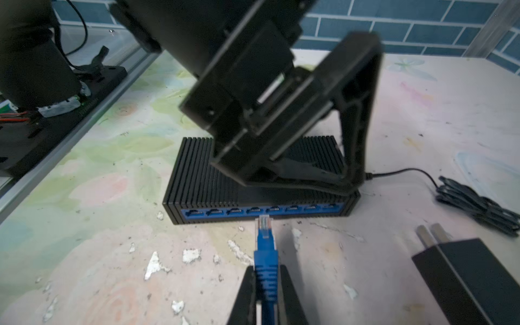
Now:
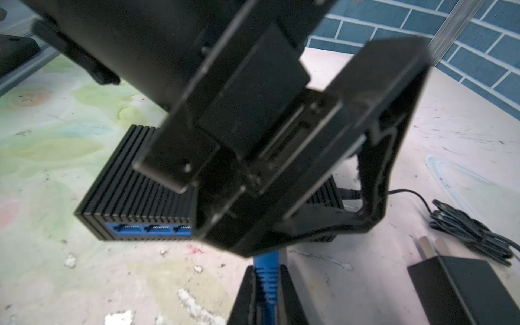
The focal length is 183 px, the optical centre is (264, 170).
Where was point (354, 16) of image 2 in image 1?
[386, 15]
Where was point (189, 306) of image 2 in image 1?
[235, 251]
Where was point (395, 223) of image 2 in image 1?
[411, 209]
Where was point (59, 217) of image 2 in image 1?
[151, 188]
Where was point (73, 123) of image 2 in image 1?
[153, 126]
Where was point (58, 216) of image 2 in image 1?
[150, 188]
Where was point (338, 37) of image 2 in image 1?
hidden
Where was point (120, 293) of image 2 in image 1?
[191, 238]
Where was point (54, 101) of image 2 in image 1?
[139, 111]
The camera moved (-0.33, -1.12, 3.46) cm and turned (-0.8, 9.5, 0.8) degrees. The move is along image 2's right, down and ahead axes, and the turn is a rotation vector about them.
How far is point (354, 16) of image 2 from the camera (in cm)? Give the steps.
In image 1: (386, 15)
Lens distortion: small, but non-square pixels can throw off triangulation
Depth by eye ≈ 41.3 cm
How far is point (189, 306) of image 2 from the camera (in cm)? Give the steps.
In image 1: (235, 251)
Lens distortion: small, but non-square pixels can throw off triangulation
Depth by eye ≈ 9.3 cm
